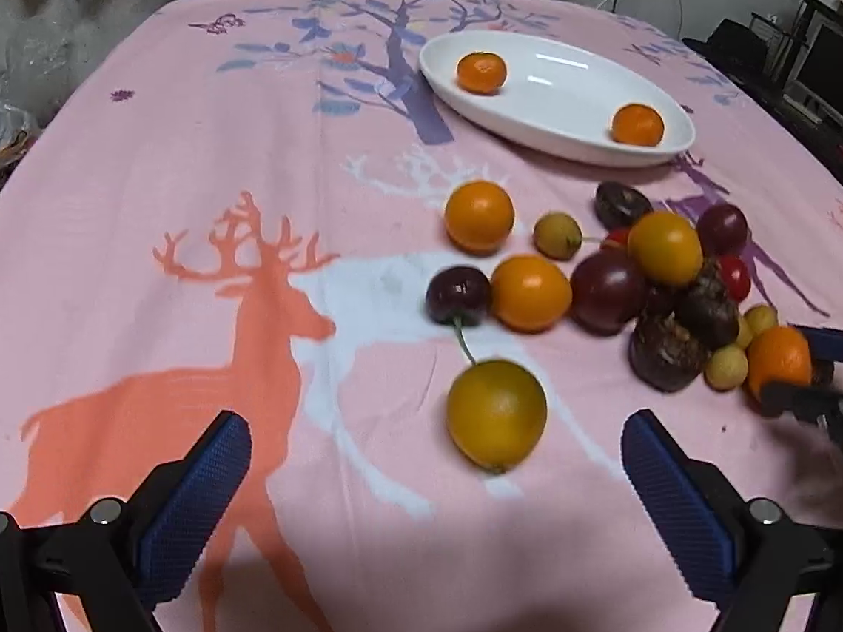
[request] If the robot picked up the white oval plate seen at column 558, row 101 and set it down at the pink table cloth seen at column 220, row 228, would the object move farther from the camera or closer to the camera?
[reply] closer
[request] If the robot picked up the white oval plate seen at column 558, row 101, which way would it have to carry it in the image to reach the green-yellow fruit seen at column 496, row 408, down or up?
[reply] down
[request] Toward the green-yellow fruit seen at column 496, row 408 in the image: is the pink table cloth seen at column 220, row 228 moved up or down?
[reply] down
